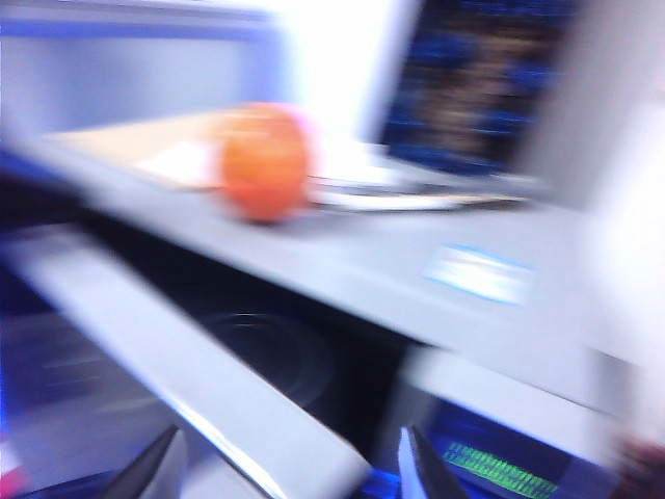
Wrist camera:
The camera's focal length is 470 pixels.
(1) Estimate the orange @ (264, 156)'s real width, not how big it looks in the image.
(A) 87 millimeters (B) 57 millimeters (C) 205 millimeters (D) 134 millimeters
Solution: (B)
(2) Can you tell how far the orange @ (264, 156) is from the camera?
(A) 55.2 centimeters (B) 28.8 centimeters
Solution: (B)
